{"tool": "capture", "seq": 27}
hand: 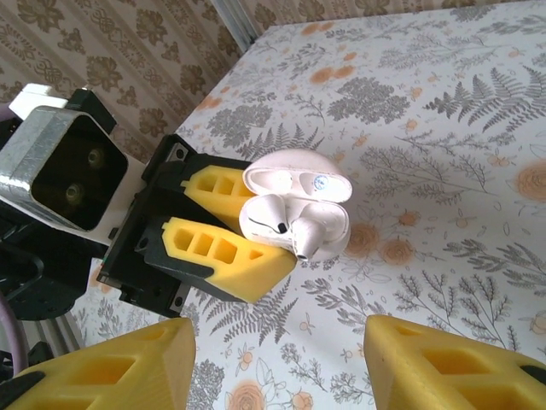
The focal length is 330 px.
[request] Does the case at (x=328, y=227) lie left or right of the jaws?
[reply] right
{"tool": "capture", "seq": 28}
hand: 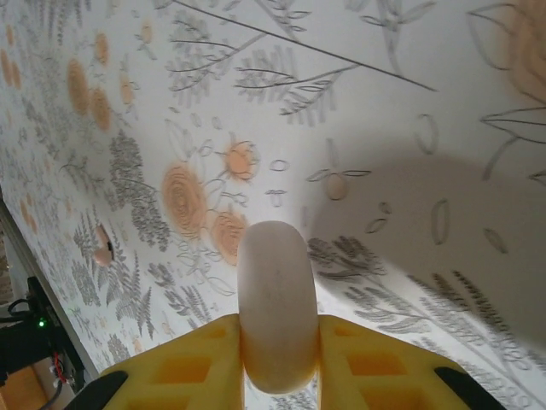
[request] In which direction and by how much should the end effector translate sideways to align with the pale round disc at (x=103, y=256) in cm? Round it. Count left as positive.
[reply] 14
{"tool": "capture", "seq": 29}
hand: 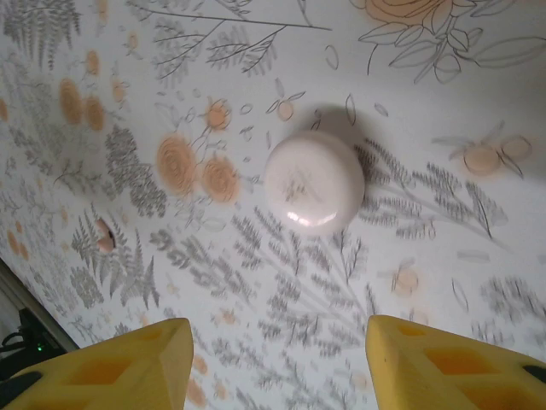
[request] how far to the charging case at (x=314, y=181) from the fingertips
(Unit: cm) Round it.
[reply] 7
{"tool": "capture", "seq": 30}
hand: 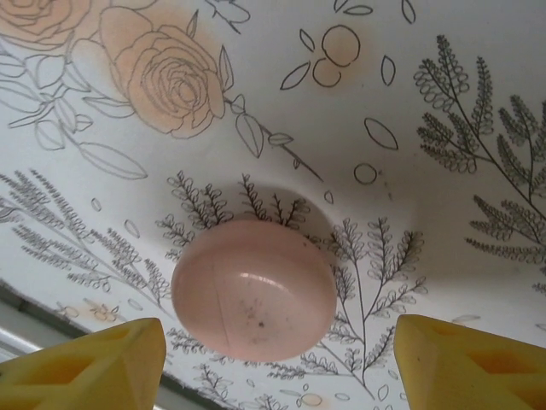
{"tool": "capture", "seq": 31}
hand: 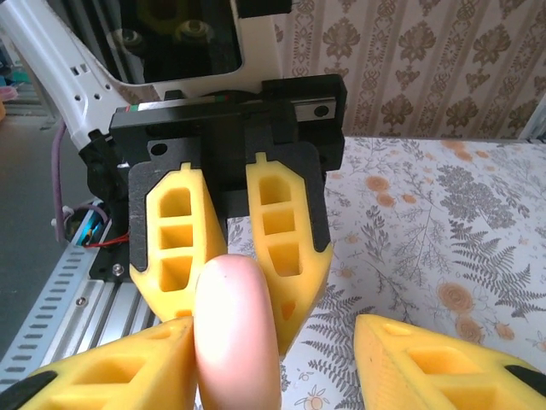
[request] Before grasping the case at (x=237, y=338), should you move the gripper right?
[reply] No
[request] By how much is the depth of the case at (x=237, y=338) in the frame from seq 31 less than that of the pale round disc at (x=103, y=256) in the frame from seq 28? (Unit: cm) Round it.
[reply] 19
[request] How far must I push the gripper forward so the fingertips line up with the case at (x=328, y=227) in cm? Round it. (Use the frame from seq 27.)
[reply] 5
